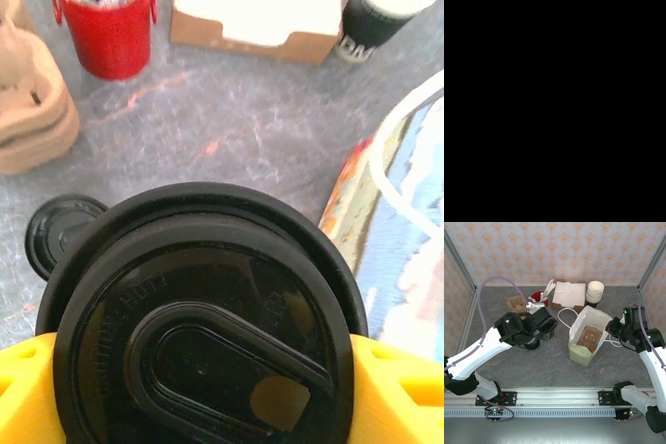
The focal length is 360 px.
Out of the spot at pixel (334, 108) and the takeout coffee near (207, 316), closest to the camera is the takeout coffee near (207, 316).
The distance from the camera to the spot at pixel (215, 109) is 457 millimeters.
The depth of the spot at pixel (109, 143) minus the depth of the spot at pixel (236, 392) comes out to 327 millimeters.
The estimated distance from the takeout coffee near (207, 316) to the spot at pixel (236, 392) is 22 millimeters.
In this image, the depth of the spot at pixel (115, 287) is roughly 88 millimeters.
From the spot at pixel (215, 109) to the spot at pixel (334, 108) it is 160 millimeters.
